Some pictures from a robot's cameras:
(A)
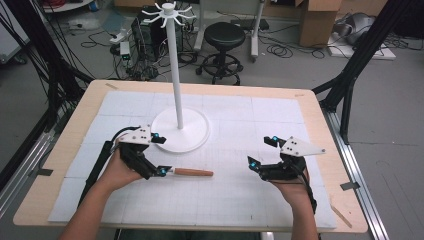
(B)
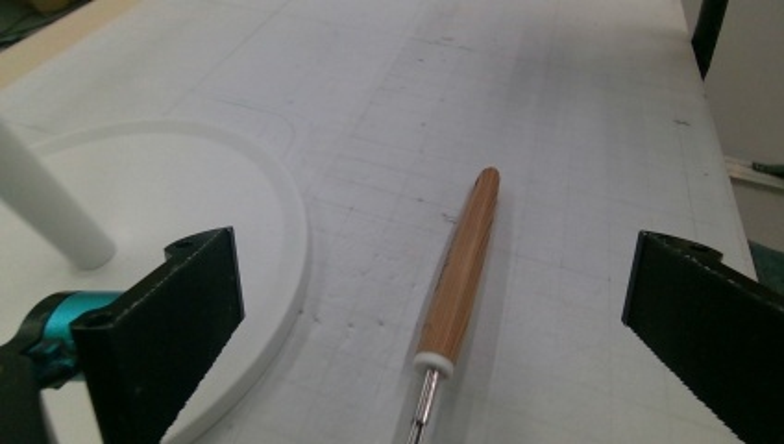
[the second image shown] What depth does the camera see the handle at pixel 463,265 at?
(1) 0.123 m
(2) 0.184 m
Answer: 2
